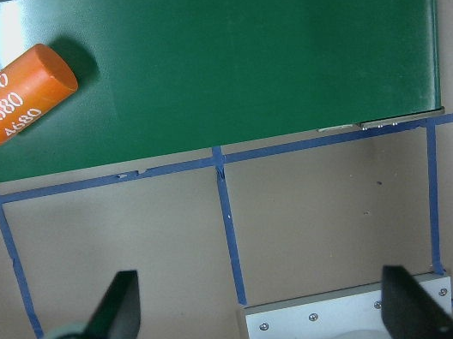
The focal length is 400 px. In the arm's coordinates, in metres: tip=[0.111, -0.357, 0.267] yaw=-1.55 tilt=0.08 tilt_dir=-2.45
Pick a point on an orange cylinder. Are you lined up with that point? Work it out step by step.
Orange cylinder: at (39, 80)
Going straight down, the gripper lands at: (226, 143)
Offset right in the picture ≈ -0.149 m
Offset up in the picture ≈ 0.076 m
Picture right, in the arm's axes = (cos(yaw), sin(yaw)) = (cos(-1.55), sin(-1.55)) = (0.021, -1.000)
Picture up, in the arm's axes = (-sin(yaw), cos(yaw)) = (1.000, 0.021)
Move = offset right × picture right + offset up × picture up = -0.149 × (0.021, -1.000) + 0.076 × (1.000, 0.021) = (0.073, 0.151) m
Goal = tip + move = (0.111, -0.357) + (0.073, 0.151) = (0.184, -0.206) m
Distance to move = √(0.073² + 0.151²) = 0.168 m
Lined up (within 0.02 m)? 0.168 ≥ 0.02, so no
